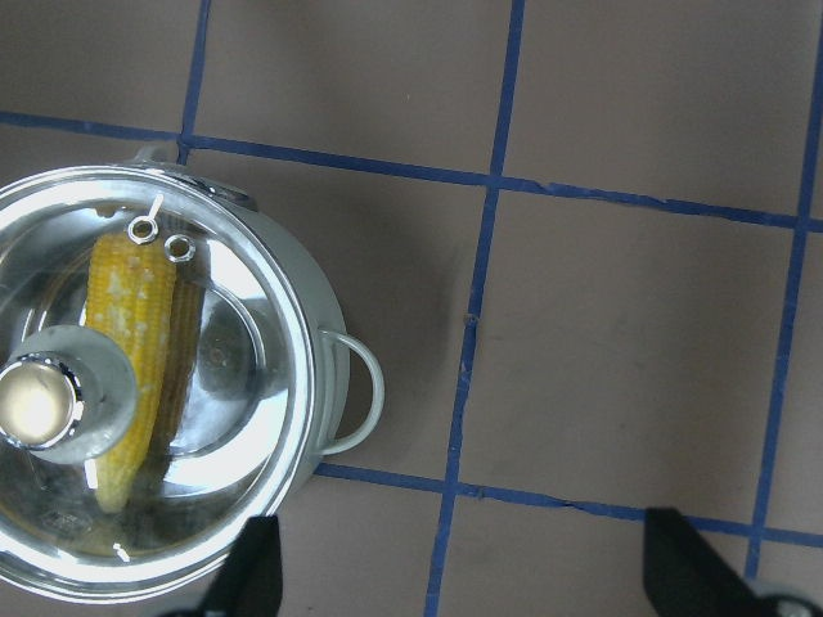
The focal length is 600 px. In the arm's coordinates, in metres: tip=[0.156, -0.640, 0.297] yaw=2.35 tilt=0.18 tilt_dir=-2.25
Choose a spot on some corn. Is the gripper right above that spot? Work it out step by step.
Corn: pixel (133, 275)
Spot straight below the gripper: (440, 408)
Gap right in the picture ≈ -0.190 m
Gap up in the picture ≈ 0.096 m
Picture right, in the arm's axes = (cos(yaw), sin(yaw)) = (cos(2.35), sin(2.35)) = (-0.703, 0.711)
Picture up, in the arm's axes = (-sin(yaw), cos(yaw)) = (-0.711, -0.703)
Move = gap right × picture right + gap up × picture up = -0.190 × (-0.703, 0.711) + 0.096 × (-0.711, -0.703) = (0.065, -0.203) m
Target = tip + move = (0.156, -0.640) + (0.065, -0.203) = (0.221, -0.843) m
Distance to move = √(0.065² + (-0.203)²) = 0.213 m
Lined up (within 0.02 m)? 0.213 ≥ 0.02, so no
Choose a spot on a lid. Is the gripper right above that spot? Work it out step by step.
Lid: pixel (158, 378)
Spot straight below the gripper: (440, 408)
Gap right in the picture ≈ -0.184 m
Gap up in the picture ≈ 0.031 m
Picture right, in the arm's axes = (cos(yaw), sin(yaw)) = (cos(2.35), sin(2.35)) = (-0.703, 0.711)
Picture up, in the arm's axes = (-sin(yaw), cos(yaw)) = (-0.711, -0.703)
Move = gap right × picture right + gap up × picture up = -0.184 × (-0.703, 0.711) + 0.031 × (-0.711, -0.703) = (0.107, -0.153) m
Target = tip + move = (0.156, -0.640) + (0.107, -0.153) = (0.263, -0.793) m
Distance to move = √(0.107² + (-0.153)²) = 0.187 m
Lined up (within 0.02 m)? 0.187 ≥ 0.02, so no
